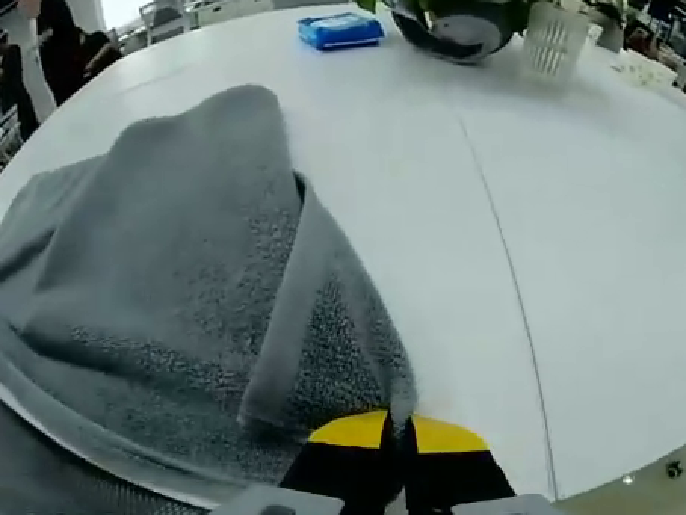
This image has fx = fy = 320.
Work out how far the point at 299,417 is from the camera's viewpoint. 11.3 centimeters
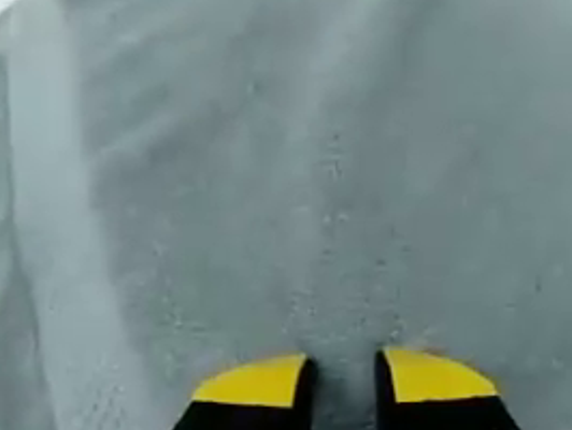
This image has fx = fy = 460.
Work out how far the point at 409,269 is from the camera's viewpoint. 13.2 centimeters
